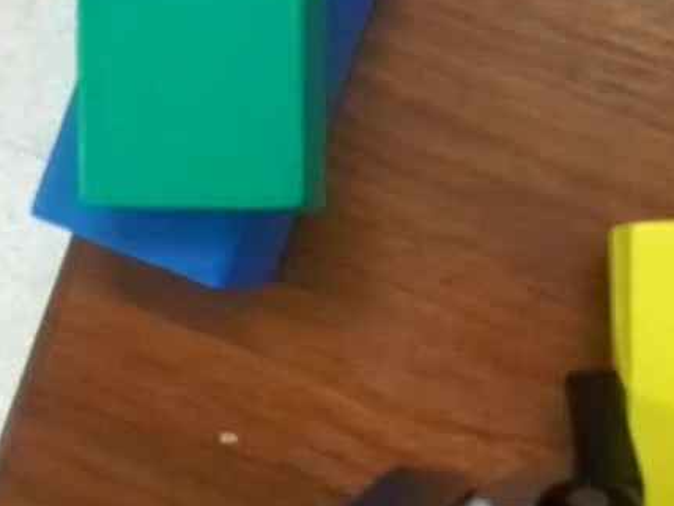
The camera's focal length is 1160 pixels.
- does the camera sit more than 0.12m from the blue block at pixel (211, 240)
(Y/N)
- Y.
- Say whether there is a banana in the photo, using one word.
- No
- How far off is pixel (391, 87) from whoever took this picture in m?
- 0.193m.
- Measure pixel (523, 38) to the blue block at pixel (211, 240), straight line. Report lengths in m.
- 0.063m.
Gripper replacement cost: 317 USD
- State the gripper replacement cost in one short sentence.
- The gripper replacement cost is 317 USD.
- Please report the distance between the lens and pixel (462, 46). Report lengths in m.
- 0.191m.
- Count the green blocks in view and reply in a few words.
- One green block
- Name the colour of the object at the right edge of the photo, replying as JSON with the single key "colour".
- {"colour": "yellow"}
